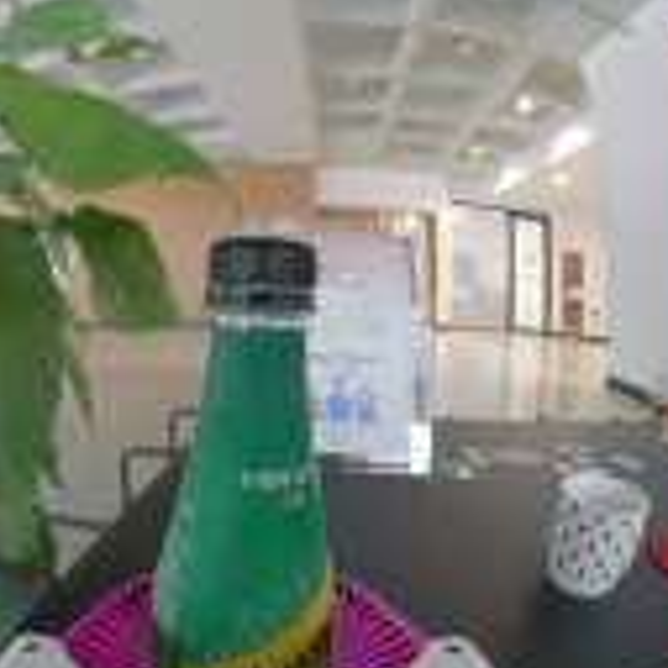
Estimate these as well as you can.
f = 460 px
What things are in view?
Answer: A green-labelled bottle, a spotted cup, a dark table, a printed sign, a leafy plant and a pink slatted item are in view.
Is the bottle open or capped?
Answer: Capped
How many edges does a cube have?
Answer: Twelve edges
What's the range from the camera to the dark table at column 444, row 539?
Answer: 40 centimetres
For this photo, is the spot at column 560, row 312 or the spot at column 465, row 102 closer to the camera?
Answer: the spot at column 465, row 102
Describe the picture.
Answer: A capped bottle stands in front of a dark table with a spotted cup and a printed sign, in a bright indoor hall with leaves at the left.
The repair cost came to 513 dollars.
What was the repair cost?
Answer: 513 dollars
